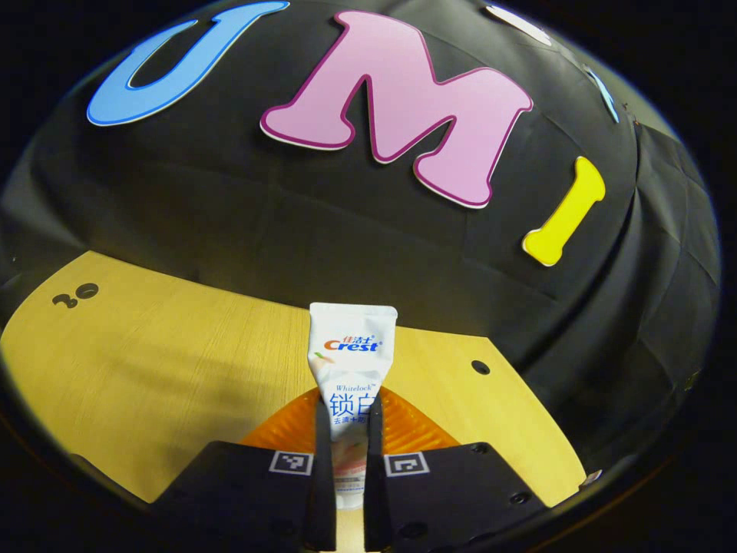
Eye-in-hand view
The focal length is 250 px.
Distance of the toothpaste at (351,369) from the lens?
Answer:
12.1 cm.
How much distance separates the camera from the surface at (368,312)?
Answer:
13.3 cm.
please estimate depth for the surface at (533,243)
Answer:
43.0 cm.
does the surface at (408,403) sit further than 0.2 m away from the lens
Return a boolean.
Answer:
False
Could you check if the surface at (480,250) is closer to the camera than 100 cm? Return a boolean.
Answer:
True
